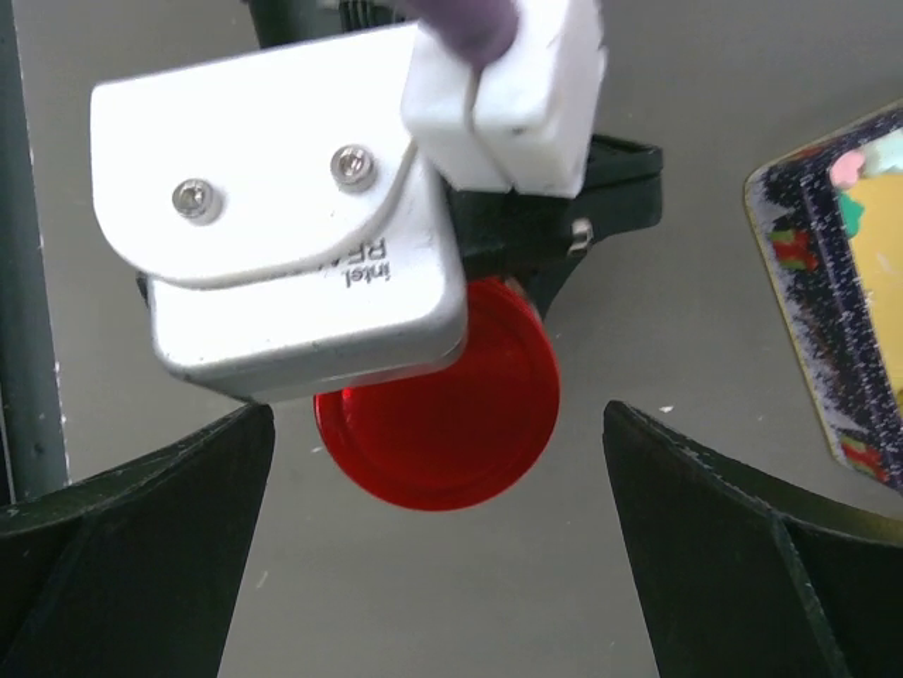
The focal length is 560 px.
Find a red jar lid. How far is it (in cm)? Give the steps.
Pixel: (452, 439)
Edges: (356, 483), (549, 342)
Apparent size = sqrt((549 - 356)**2 + (483 - 342)**2) = 239 px
Actual size ~ 6.3 cm
Distance from the camera = focal length * actual size / apparent size = 560 * 6.3 / 239 = 14.8 cm
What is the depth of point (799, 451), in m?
0.293
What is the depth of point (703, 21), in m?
0.250
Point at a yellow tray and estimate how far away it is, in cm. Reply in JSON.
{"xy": [826, 283], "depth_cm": 23.4}
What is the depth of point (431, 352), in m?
0.078
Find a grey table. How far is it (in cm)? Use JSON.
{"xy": [677, 127], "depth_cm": 25.8}
